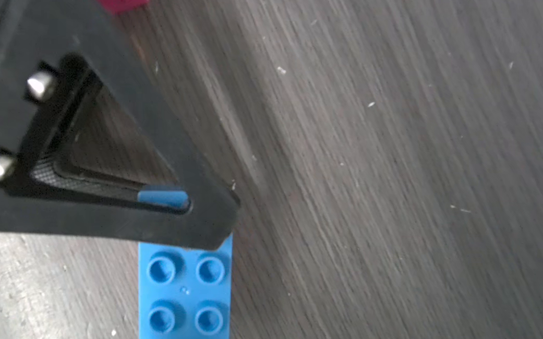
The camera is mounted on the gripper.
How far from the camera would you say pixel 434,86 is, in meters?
About 0.18m.
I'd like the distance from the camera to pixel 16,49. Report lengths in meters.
About 0.07m.
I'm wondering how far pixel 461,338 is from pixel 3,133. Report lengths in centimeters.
About 19cm.
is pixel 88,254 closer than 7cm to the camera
No.
